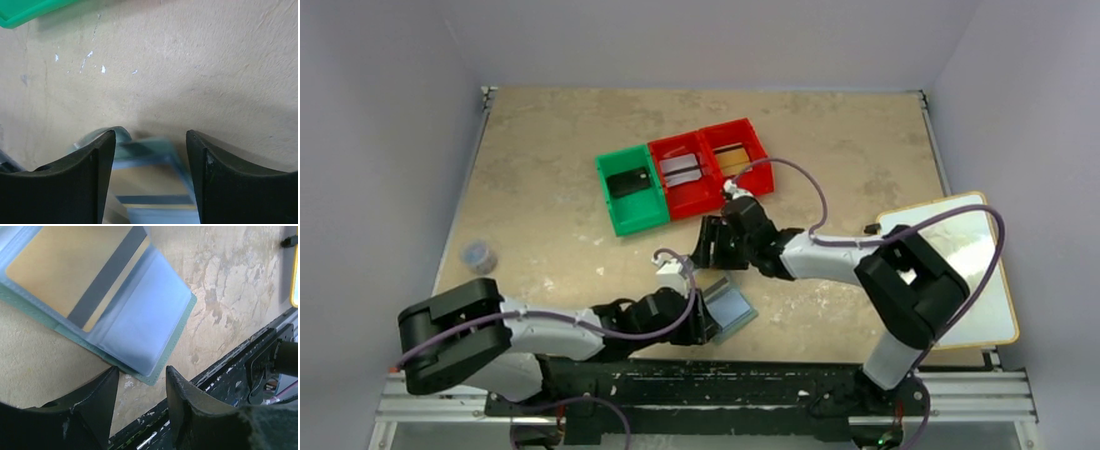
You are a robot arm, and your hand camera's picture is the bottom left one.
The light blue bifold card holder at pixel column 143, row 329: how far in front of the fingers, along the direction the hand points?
2.7 cm or so.

